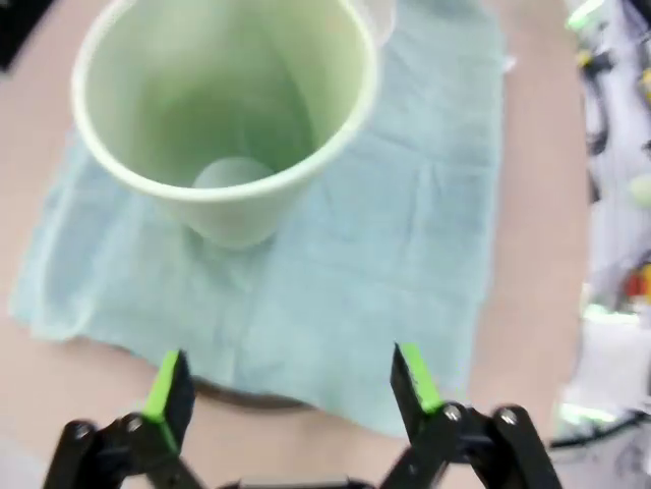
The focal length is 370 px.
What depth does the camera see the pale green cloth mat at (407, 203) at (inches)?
Depth: 10.4 in.
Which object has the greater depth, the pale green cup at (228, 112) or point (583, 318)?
Point (583, 318) is farther.
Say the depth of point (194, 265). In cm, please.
Close to 23.5 cm.
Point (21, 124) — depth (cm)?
About 22.5 cm.
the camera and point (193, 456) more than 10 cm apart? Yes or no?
Yes.
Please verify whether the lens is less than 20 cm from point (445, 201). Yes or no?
No.
